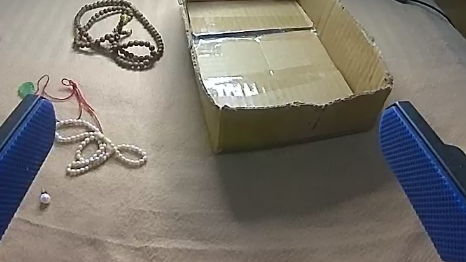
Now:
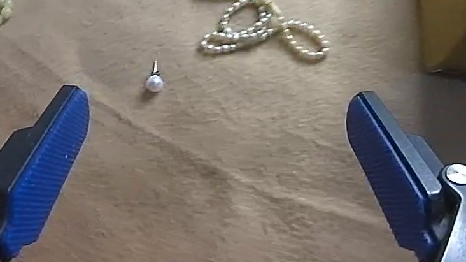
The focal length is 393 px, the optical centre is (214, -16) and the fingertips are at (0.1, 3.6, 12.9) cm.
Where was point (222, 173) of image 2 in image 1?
[100, 240]
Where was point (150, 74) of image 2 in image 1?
[41, 194]
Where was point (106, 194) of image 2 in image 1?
out of view
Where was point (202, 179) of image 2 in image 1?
[89, 247]
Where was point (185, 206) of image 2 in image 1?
out of view
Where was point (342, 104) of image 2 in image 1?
[162, 186]
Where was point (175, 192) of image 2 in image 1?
[75, 258]
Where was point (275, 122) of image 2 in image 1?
[123, 205]
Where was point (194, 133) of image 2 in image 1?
[76, 222]
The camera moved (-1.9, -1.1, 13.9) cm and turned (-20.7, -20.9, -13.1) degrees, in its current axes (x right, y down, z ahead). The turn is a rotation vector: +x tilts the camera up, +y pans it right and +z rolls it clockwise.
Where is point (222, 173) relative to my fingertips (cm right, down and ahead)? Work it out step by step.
Match in image 1: (100, 240)
Lens distortion: too large to triangulate
Depth ≈ 17.5 cm
Right of the camera ≈ 0.4 cm
Down from the camera ≈ 9.2 cm
From the fingertips = (right, down, depth) - fingertips = (0.4, 9.2, 17.5) - (0.1, 3.6, 12.9) = (0.3, 5.6, 4.6) cm
Would closing now pinch that exact spot? no
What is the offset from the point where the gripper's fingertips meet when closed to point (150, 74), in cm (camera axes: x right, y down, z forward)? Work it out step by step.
Match in image 1: (41, 194)
Lens distortion: too large to triangulate
Depth ≈ 20.9 cm
Right of the camera ≈ -3.5 cm
Down from the camera ≈ 5.0 cm
From the fingertips = (right, down, depth) - fingertips = (-3.5, 5.0, 20.9) - (0.1, 3.6, 12.9) = (-3.6, 1.4, 8.0) cm
Would closing now pinch that exact spot? no
